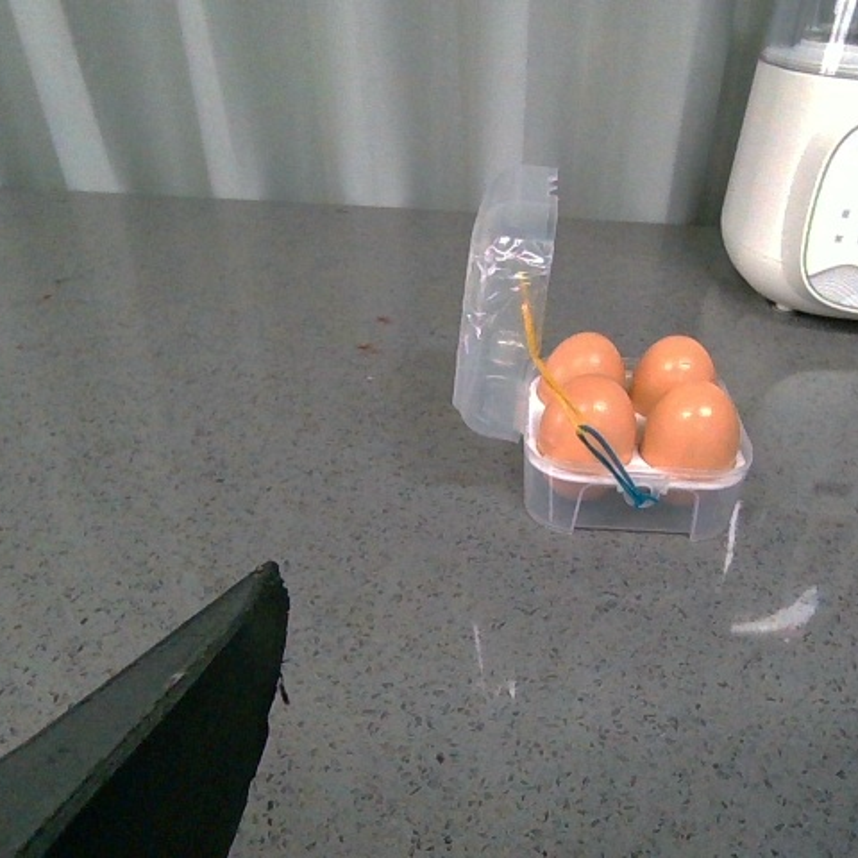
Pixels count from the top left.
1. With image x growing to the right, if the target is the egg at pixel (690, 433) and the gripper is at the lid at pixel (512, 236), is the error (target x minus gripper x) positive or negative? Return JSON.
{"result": "positive"}
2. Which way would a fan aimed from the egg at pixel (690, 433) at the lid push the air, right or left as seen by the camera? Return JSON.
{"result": "left"}
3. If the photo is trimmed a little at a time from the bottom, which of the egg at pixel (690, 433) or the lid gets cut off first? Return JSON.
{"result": "the egg"}
